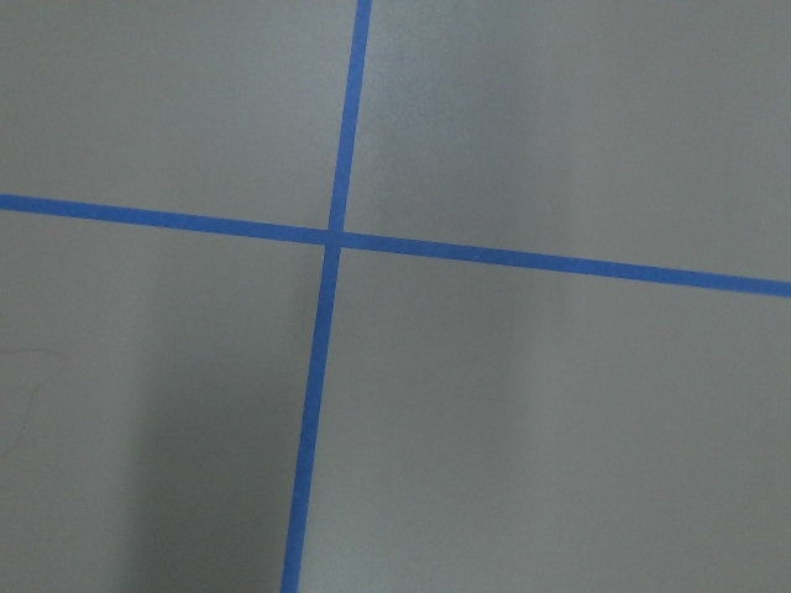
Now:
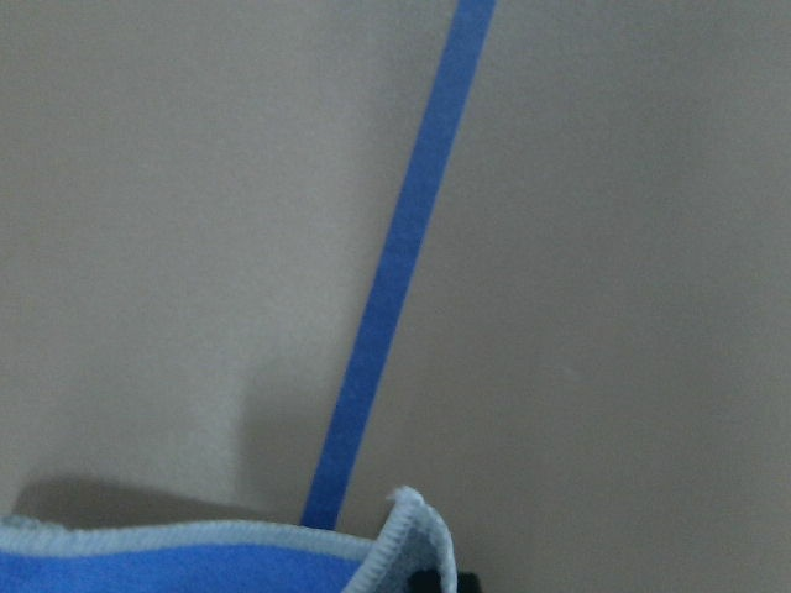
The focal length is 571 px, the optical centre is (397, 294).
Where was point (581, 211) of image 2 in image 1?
[372, 566]
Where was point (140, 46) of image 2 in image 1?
[149, 532]
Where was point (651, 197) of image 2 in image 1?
[405, 551]
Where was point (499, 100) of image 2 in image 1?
[322, 521]
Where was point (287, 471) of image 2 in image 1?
out of view
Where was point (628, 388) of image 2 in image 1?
out of view
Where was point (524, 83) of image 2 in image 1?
[332, 510]
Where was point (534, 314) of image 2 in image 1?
out of view
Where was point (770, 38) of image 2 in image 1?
[444, 462]
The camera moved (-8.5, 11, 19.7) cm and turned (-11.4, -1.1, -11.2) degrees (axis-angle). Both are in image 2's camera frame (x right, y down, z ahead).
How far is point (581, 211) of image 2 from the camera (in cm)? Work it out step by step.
Match in image 1: (372, 566)
Lens distortion: small
Without the rotation = (372, 566) rotated by (11.4, 1.1, 11.2) degrees = (346, 429)
Parallax in x = 346 - 581 = -235 px
Pixels from centre = 346 - 397 = -51 px
Depth = (focal length * move right - pixels from centre * move ahead) / parallax = (571 * (-8.5) - (-51) * 19.7) / (-235) = (-4853.5 - (-1004.7)) / (-235) = -3848.8 / (-235) = 16.4 cm
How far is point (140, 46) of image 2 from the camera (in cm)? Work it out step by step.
Match in image 1: (149, 532)
Lens distortion: small
Without the rotation = (149, 532) rotated by (11.4, 1.1, 11.2) degrees = (146, 359)
Parallax in y = 359 - 46 = 313 px
Pixels from centre = 359 - 294 = 65 px
Depth = (focal length * move down - pixels from centre * move ahead) / parallax = (571 * 11 - 65 * 19.7) / 313 = (6281 - 1280.5) / 313 = 5000.5 / 313 = 16.0 cm
